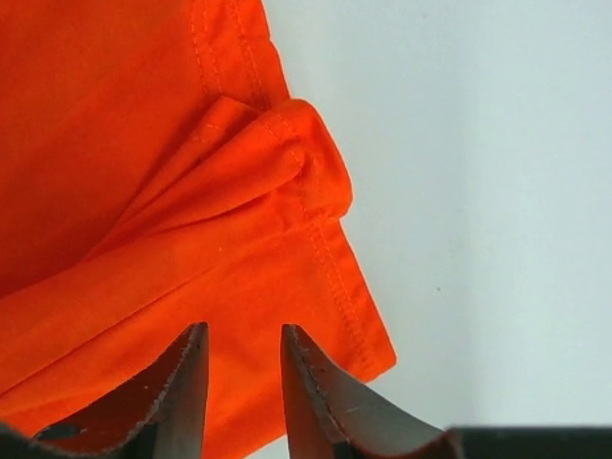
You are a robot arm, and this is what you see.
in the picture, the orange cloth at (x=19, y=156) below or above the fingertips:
Above
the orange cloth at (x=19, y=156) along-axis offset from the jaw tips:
6.4 cm
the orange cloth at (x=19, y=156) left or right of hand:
Left
